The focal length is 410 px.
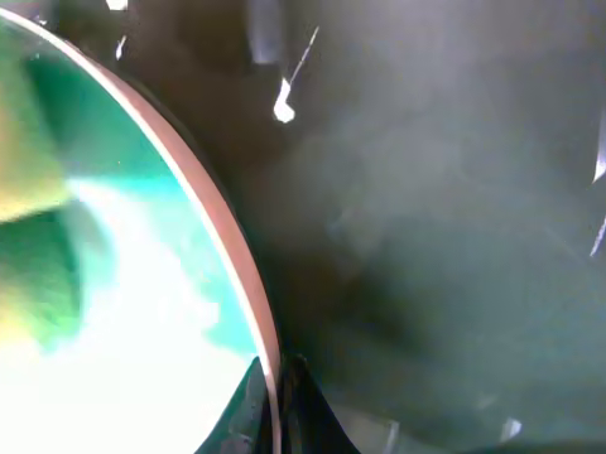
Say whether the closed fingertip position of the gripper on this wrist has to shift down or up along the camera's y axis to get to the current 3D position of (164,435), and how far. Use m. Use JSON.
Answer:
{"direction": "down", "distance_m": 0.024}

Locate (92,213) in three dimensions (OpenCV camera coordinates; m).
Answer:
(-0.056, -0.004, 0.106)

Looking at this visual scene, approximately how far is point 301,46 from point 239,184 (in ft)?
0.104

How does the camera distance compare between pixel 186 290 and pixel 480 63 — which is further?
pixel 186 290

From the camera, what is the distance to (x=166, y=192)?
0.310 ft

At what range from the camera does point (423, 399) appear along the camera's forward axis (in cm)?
8.8

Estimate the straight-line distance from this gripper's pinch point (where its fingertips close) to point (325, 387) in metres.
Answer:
0.012

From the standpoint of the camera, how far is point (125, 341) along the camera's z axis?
11.2 cm

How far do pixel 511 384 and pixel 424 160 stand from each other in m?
0.046

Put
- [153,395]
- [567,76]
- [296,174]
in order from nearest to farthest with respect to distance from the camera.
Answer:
[567,76] < [296,174] < [153,395]

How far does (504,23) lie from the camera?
68 millimetres

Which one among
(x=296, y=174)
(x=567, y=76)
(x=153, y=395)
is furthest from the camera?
(x=153, y=395)

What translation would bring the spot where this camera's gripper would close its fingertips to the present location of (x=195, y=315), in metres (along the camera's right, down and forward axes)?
(-0.021, -0.013, 0.005)

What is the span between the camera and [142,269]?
0.340 ft

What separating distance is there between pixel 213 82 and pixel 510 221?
2.64 inches

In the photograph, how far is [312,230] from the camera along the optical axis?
3.49 inches

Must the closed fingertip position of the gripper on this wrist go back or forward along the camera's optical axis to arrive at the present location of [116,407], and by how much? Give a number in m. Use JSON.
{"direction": "forward", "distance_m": 0.024}

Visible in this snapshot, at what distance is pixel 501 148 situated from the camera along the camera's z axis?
7.2cm

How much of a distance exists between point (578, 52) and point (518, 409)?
0.212ft

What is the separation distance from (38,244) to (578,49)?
0.425ft

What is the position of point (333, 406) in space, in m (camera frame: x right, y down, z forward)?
(0.007, 0.043, 0.099)

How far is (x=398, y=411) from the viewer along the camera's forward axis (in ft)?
0.296

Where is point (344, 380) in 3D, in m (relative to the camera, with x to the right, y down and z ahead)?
(0.009, 0.035, 0.093)

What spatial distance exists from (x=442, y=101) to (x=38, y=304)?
117mm

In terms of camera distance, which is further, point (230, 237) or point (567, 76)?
point (230, 237)

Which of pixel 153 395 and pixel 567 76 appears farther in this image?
pixel 153 395

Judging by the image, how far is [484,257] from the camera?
0.078m
